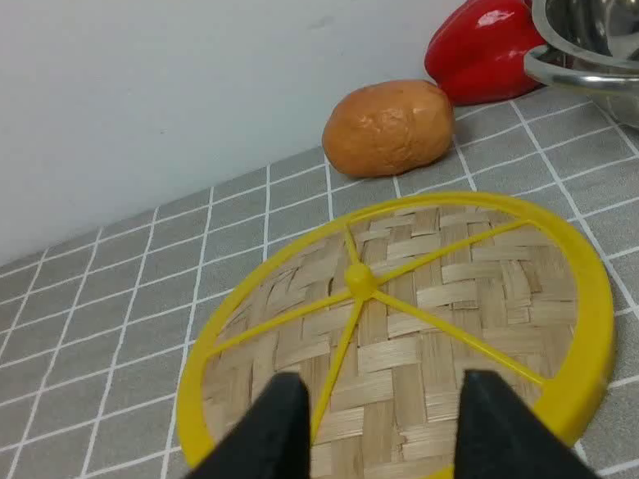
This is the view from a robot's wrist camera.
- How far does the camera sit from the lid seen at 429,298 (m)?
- About 0.337 m.
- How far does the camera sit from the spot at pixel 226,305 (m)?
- About 0.419 m.
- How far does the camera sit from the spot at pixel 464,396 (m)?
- About 0.105 m.
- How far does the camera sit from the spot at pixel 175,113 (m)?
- About 0.556 m.
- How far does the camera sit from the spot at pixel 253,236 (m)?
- About 0.502 m.
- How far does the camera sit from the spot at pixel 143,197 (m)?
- About 0.592 m.
